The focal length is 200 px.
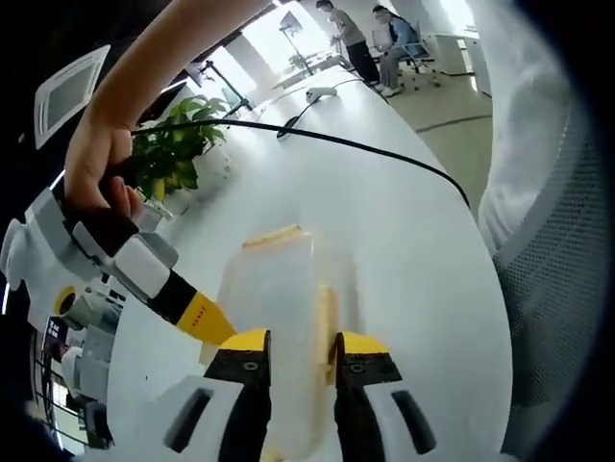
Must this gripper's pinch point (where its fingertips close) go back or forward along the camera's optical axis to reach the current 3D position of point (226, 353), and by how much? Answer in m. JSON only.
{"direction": "back", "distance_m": 0.044}

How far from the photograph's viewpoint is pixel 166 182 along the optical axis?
17.82 inches

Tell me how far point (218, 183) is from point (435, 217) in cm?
57.9

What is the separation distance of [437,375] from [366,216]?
7.35 inches

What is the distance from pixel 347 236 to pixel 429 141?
5.800 ft

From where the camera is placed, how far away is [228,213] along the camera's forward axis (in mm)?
442

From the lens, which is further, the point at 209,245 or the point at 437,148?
the point at 437,148

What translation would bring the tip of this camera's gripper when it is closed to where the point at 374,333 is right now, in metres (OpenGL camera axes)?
(0.062, -0.032, -0.032)

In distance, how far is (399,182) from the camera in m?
0.234

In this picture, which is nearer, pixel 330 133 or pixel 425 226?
pixel 425 226

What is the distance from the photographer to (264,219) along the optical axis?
0.343 metres

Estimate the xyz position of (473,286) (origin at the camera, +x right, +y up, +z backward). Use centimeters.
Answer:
(14.3, -4.1, -12.6)

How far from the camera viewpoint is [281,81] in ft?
9.711

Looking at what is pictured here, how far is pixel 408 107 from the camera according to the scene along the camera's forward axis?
183.1cm

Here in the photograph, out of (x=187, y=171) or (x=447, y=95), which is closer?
(x=187, y=171)

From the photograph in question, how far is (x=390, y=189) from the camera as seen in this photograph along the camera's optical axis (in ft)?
0.775

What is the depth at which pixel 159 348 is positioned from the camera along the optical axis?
1.012 feet

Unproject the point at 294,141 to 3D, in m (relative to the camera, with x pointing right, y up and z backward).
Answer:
(-0.029, 0.250, -0.486)

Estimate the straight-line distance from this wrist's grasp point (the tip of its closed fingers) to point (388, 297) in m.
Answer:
0.089

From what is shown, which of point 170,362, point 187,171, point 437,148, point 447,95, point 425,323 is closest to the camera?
point 425,323

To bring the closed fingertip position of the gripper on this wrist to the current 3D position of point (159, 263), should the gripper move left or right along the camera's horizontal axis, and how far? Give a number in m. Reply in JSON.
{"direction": "left", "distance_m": 0.075}

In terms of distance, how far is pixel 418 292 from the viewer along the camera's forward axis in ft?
0.506

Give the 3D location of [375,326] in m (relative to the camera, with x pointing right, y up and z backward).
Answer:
(0.061, -0.077, -0.159)

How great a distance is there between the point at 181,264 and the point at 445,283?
1.755 ft

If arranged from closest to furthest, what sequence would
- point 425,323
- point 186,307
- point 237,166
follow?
point 186,307 < point 425,323 < point 237,166

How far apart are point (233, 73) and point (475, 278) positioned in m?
4.569

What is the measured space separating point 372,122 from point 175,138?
495mm
